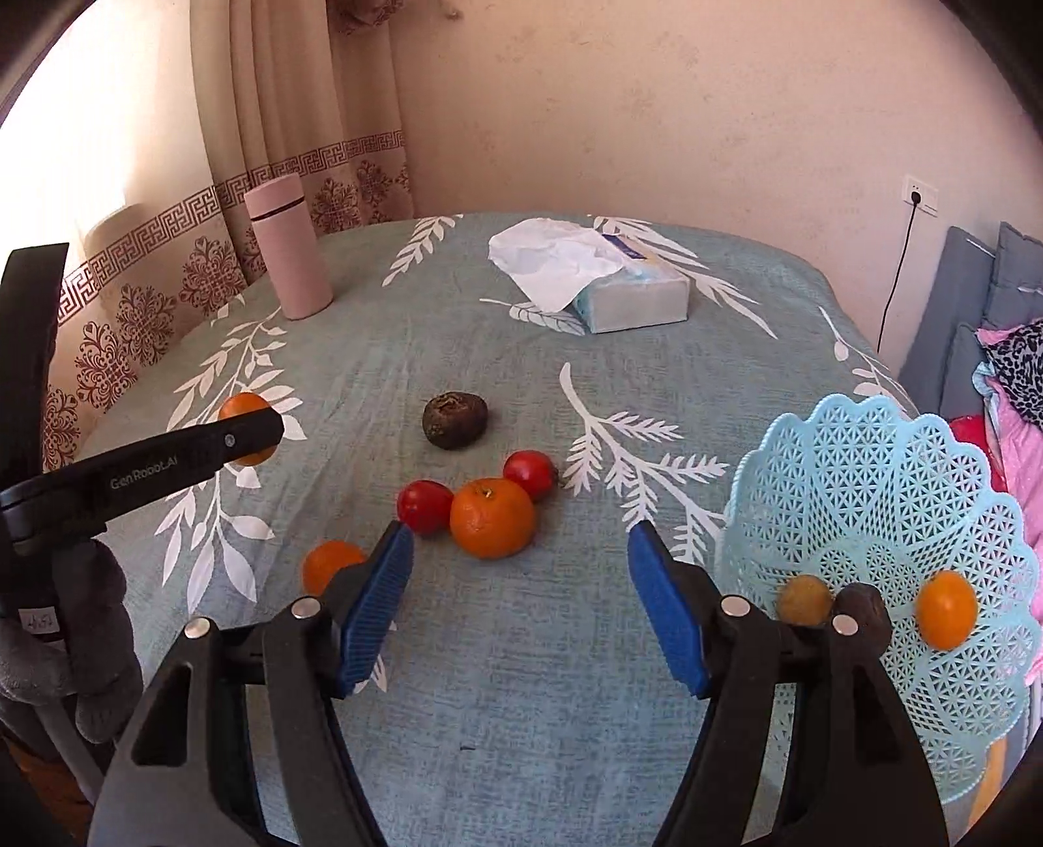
In an unaltered print of this photo, which half, right or left, should you tell a friend to check for the part of the light blue lattice basket located at (852, 492)?
[A] left
[B] right

[B] right

Would the light blue lattice basket located at (852, 492) have to move rightward in the picture to reach its centre?
[A] no
[B] yes

[A] no

